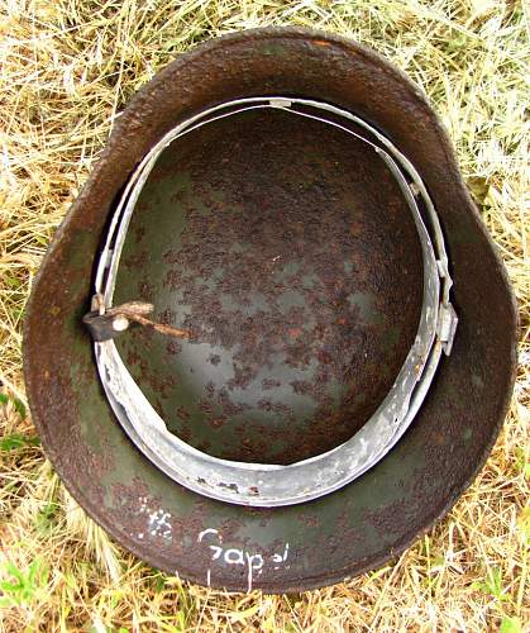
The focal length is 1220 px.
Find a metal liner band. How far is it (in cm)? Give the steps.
Location: (390, 408)
Edge pixels: (219, 499), (375, 131)
Span in the image = sqrt((375 - 219)^2 + (499 - 131)^2) = 400 px
Real span: about 21.0 cm
Distance = focal length * real span / span in the image = 1220 * 21.0 / 400 = 64.0 cm
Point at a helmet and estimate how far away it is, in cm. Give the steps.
Location: (271, 320)
Edge pixels: (240, 586), (301, 32)
Span in the image = sqrt((301 - 240)^2 + (586 - 32)^2) = 557 px
Real span: about 28.9 cm
Distance = focal length * real span / span in the image = 1220 * 28.9 / 557 = 63.3 cm
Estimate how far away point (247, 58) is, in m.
0.543
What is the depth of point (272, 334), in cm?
67.2
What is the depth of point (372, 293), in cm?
65.7
